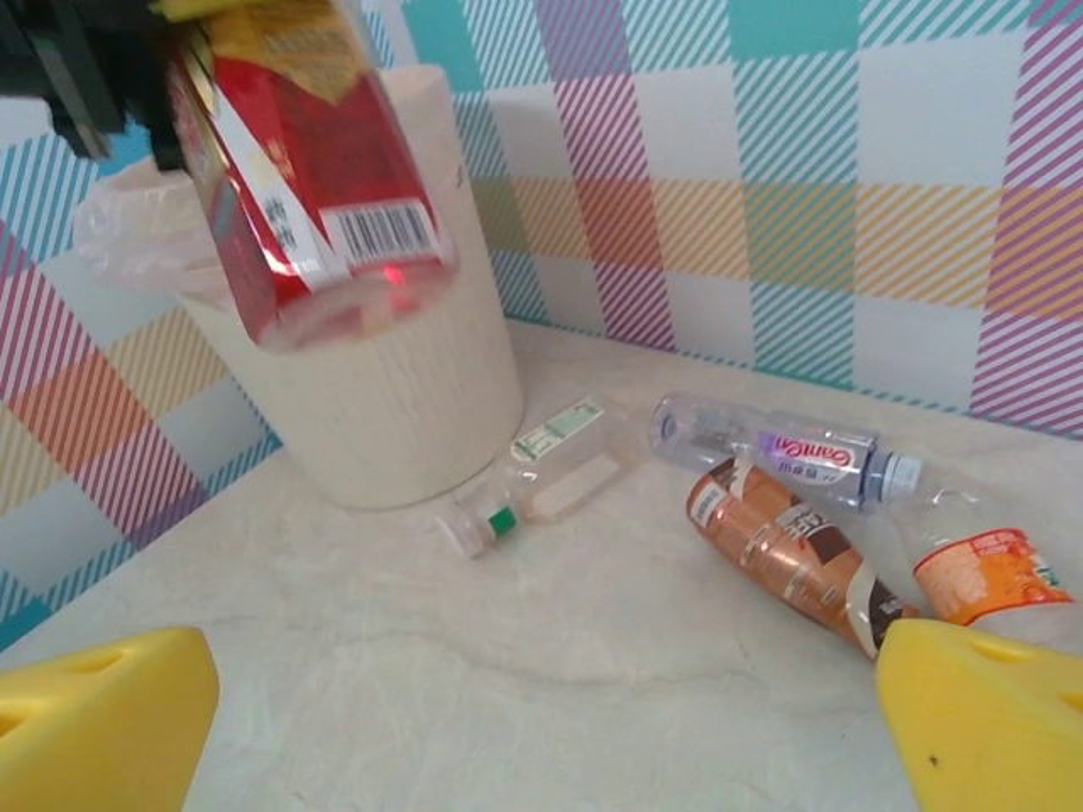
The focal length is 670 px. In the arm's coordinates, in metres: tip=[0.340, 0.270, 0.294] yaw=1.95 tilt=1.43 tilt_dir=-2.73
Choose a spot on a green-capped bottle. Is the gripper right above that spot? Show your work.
Green-capped bottle: at (545, 474)
Going straight down, the gripper lands: below the image
Offset right in the image ~ -0.051 m
Offset up in the image ~ 0.317 m
Image right, in the arm's axes = (cos(yaw), sin(yaw)) = (cos(1.95), sin(1.95)) = (-0.370, 0.929)
Image up, in the arm's axes = (-sin(yaw), cos(yaw)) = (-0.929, -0.370)
Move = offset right * image right + offset up * image up = -0.051 * (-0.370, 0.929) + 0.317 * (-0.929, -0.370) = (-0.276, -0.165) m
New position = tip + move = (0.340, 0.270) + (-0.276, -0.165) = (0.064, 0.105) m
Distance to move = sqrt((-0.276)**2 + (-0.165)**2) = 0.322 m
Lined up (within 0.02 m)? 0.322 >= 0.02, so no
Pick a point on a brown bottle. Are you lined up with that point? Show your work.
Brown bottle: at (782, 545)
Going straight down, the gripper lands: below the image
Offset right in the image ~ 0.086 m
Offset up in the image ~ 0.208 m
Image right, in the arm's axes = (cos(yaw), sin(yaw)) = (cos(1.95), sin(1.95)) = (-0.370, 0.929)
Image up, in the arm's axes = (-sin(yaw), cos(yaw)) = (-0.929, -0.370)
Move = offset right * image right + offset up * image up = 0.086 * (-0.370, 0.929) + 0.208 * (-0.929, -0.370) = (-0.225, 0.003) m
New position = tip + move = (0.340, 0.270) + (-0.225, 0.003) = (0.115, 0.273) m
Distance to move = sqrt((-0.225)**2 + 0.003**2) = 0.225 m
Lined up (within 0.02 m)? 0.225 >= 0.02, so no
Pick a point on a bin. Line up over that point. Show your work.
Bin: at (381, 398)
Going straight down, the gripper lands: below the image
Offset right in the image ~ -0.160 m
Offset up in the image ~ 0.357 m
Image right, in the arm's axes = (cos(yaw), sin(yaw)) = (cos(1.95), sin(1.95)) = (-0.370, 0.929)
Image up, in the arm's axes = (-sin(yaw), cos(yaw)) = (-0.929, -0.370)
Move = offset right * image right + offset up * image up = -0.160 * (-0.370, 0.929) + 0.357 * (-0.929, -0.370) = (-0.272, -0.281) m
New position = tip + move = (0.340, 0.270) + (-0.272, -0.281) = (0.068, -0.011) m
Distance to move = sqrt((-0.272)**2 + (-0.281)**2) = 0.391 m
Already lined up (within 0.02 m)? 0.391 >= 0.02, so no
